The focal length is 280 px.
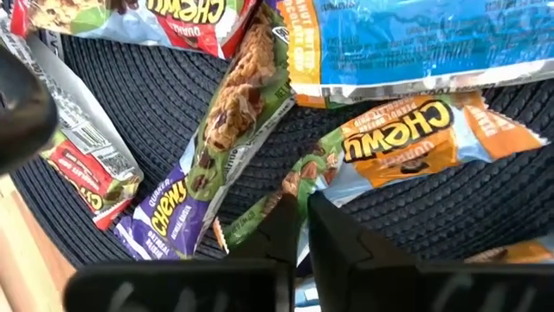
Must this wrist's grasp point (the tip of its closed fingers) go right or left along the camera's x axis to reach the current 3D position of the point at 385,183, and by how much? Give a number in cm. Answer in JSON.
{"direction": "right", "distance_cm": 2.9}

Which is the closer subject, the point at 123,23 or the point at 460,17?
the point at 460,17

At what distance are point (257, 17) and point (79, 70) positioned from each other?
0.344ft

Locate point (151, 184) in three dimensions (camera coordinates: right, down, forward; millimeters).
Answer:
(-67, 13, 147)

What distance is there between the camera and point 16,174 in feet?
0.560

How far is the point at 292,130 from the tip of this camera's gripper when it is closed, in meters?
0.035

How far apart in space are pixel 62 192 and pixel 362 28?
0.181m

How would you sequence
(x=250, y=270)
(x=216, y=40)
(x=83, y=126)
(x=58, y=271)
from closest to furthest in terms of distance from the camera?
1. (x=250, y=270)
2. (x=216, y=40)
3. (x=83, y=126)
4. (x=58, y=271)

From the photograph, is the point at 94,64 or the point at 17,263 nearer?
the point at 94,64

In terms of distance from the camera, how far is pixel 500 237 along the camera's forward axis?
109mm

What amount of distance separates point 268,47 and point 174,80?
55 millimetres

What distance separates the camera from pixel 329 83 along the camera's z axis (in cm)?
9.3

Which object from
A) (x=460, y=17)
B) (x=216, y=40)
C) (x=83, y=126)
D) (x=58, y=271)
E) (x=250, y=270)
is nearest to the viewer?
(x=250, y=270)

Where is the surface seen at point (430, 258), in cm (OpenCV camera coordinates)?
(6.4, 4.2, 11.7)

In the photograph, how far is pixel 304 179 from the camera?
0.105m

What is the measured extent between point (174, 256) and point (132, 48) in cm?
10.3

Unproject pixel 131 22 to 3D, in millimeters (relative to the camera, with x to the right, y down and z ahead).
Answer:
(-64, -59, 120)

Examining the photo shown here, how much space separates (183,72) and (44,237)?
14.6 cm

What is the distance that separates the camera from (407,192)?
11.7cm

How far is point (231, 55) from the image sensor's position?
11.4 centimetres

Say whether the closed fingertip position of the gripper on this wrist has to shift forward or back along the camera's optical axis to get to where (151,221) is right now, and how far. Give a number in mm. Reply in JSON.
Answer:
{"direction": "forward", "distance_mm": 25}

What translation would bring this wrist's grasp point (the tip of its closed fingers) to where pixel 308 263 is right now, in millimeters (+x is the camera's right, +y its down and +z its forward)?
(2, 24, 7)

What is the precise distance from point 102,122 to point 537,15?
173 millimetres

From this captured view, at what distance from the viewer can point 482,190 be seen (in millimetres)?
110

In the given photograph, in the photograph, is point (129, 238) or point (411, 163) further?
point (129, 238)

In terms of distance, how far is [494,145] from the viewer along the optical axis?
9.1 centimetres

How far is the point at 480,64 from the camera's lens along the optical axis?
0.271ft
